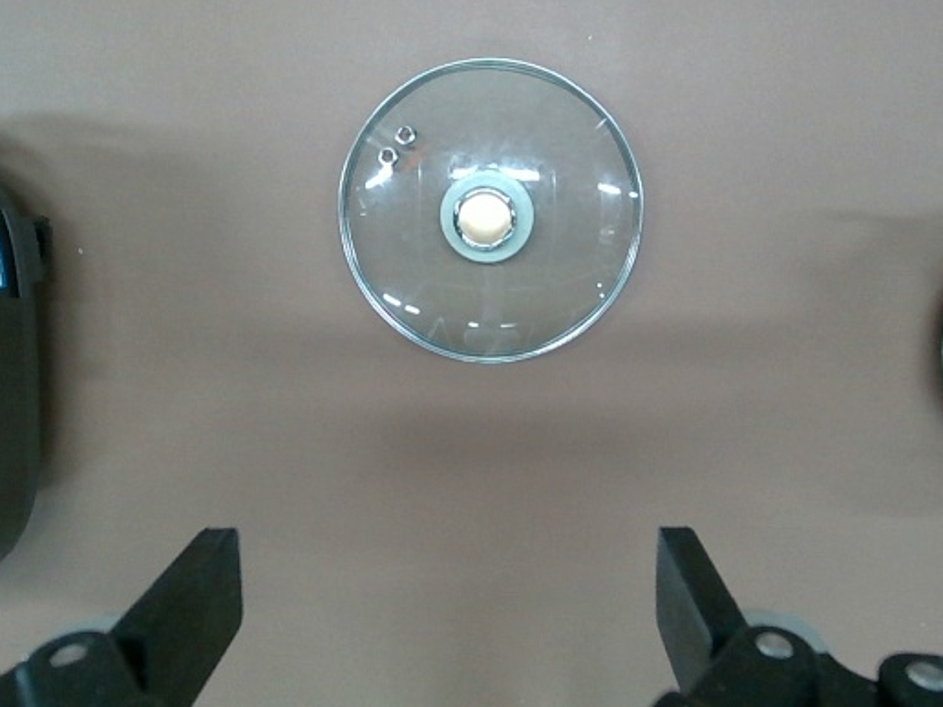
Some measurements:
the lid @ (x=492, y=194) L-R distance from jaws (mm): 7 to the right
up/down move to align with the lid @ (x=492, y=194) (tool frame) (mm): 90 up
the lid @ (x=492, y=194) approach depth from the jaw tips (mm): 357
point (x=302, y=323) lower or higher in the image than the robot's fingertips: higher
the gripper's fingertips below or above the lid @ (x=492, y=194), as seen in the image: below
